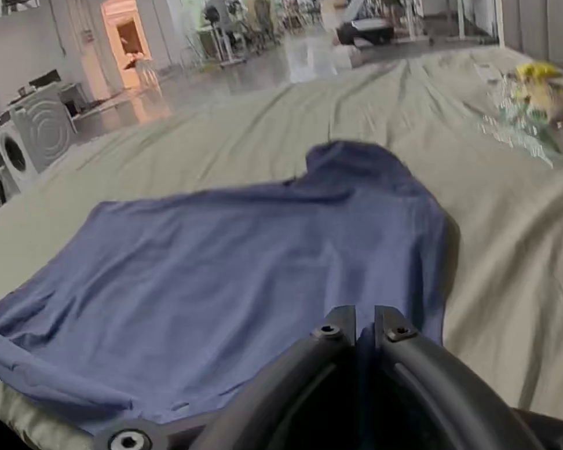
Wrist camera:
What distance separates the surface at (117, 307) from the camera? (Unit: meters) 0.408
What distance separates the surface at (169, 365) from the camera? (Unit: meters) 0.319
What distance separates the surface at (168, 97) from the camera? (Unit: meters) 4.275
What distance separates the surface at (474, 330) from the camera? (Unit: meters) 0.236
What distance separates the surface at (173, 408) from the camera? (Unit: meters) 0.279
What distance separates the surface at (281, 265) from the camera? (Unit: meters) 0.381
